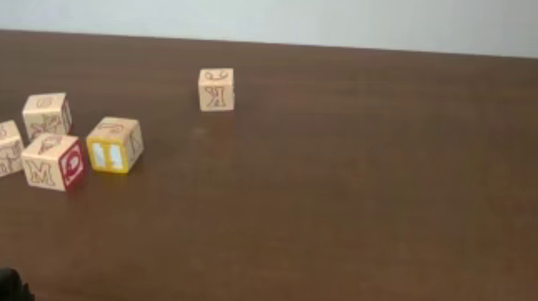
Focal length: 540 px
deeper object, the lone block at [217, 87] vs the yellow-faced block at [114, 143]: The lone block
the yellow-faced block at [114, 143] width (real): 41 millimeters
